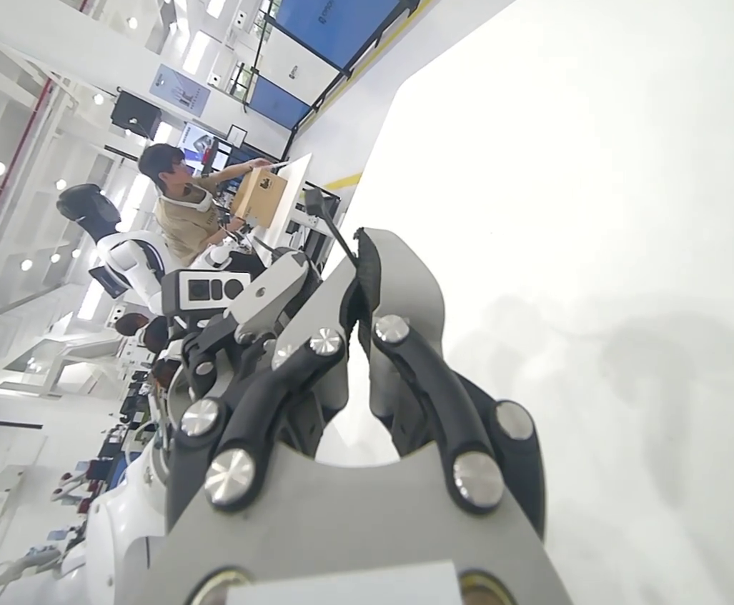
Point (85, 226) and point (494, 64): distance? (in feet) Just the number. 5.8
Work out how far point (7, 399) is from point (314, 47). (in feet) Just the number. 19.7
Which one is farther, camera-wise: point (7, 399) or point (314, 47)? point (7, 399)
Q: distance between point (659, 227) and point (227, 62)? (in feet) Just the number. 18.9
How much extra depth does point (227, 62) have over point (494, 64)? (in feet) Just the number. 12.6
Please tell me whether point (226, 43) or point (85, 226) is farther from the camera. point (226, 43)
